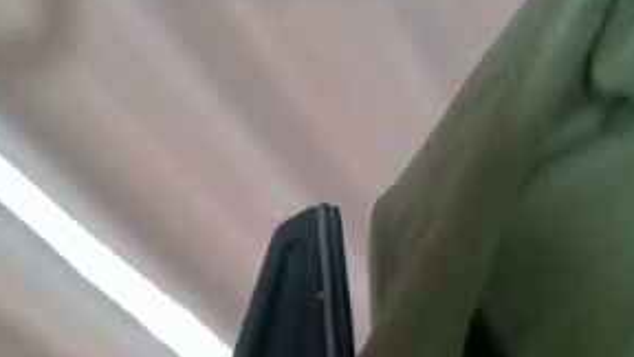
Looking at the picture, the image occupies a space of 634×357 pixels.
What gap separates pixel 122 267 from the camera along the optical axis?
0.71 m

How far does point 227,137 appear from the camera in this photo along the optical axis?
730 mm

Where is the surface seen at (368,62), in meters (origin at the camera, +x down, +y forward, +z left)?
(-0.120, 0.784, -0.053)

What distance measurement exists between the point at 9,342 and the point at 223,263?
0.791 ft

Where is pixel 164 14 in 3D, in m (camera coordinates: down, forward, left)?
(-0.145, 0.663, 0.137)

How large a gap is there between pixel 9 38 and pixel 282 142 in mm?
278

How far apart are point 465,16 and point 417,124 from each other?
125 millimetres

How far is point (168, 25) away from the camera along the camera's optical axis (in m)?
0.67

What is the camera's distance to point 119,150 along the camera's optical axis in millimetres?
694

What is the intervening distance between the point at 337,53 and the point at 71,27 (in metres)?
0.27

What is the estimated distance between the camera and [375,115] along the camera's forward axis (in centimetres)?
81.5

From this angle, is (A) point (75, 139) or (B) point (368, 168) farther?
(B) point (368, 168)

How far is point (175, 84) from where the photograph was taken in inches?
27.11

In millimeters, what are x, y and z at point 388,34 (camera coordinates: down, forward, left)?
(-148, 773, -72)

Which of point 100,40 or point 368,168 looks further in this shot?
point 368,168

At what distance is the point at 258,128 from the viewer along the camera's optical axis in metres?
0.74

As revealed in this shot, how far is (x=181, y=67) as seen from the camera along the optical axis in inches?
26.74

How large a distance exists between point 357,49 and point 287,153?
129mm

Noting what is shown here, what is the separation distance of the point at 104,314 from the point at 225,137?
0.721ft

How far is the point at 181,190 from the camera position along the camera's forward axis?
74.3cm

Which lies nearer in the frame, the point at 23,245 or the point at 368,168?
the point at 23,245
